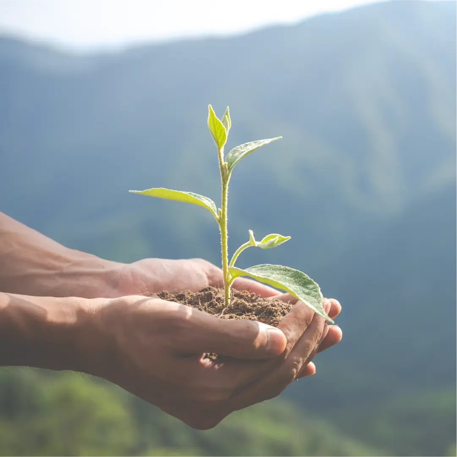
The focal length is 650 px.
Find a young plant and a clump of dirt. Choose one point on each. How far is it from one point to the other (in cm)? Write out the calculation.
Young plant: at (220, 216), depth ≈ 41.5 cm
Clump of dirt: at (236, 306), depth ≈ 42.3 cm
Difference in the image plane ≈ 5.9 cm
Depth difference = 42.3 - 41.5 = 0.8 cm
Total distance = √(difference in the image plane² + depth difference²) = √(5.9² + 0.8²) = 6.0 cm
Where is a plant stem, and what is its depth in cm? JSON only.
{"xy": [224, 228], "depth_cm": 41.5}
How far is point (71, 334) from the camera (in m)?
0.378
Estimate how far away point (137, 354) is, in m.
0.370
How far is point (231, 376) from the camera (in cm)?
36.6
